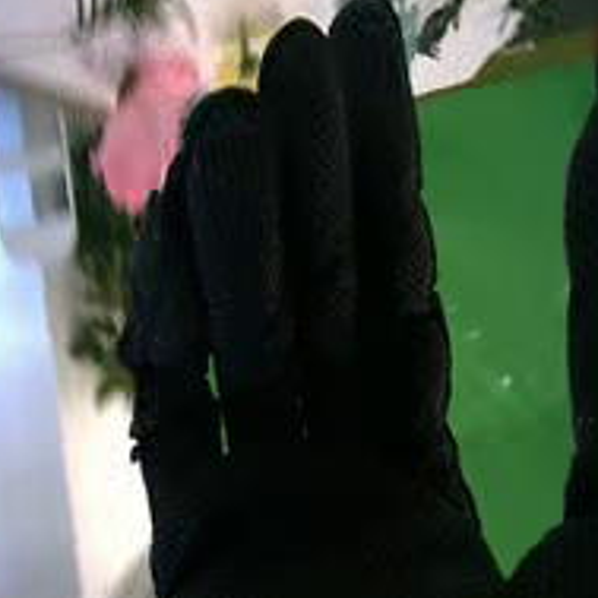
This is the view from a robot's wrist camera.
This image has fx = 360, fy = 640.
Q1. What is the distance between the camera and the spot at pixel [55, 463] in cm? Leave out the unit.
A1. 244

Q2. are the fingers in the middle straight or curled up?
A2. They're held out mostly straight.

Q3. Quick one: the spot at pixel [64, 536] nearer the lens than the spot at pixel [147, 87]?
A3. No

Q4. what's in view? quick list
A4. black gloved hand, pink flower, leaves, green surface

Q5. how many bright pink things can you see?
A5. just one

Q6. How far would I have to move to get from the pink flower at pixel [147, 131] to the spot at pixel [185, 74] in a straight line in cm? Leave out the unit.
A6. 3

Q7. Which one is closer to the lens, the spot at pixel [74, 542] or the spot at pixel [137, 90], in this image?
A7. spot at pixel [137, 90]

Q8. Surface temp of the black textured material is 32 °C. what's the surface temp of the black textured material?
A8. 32 °C

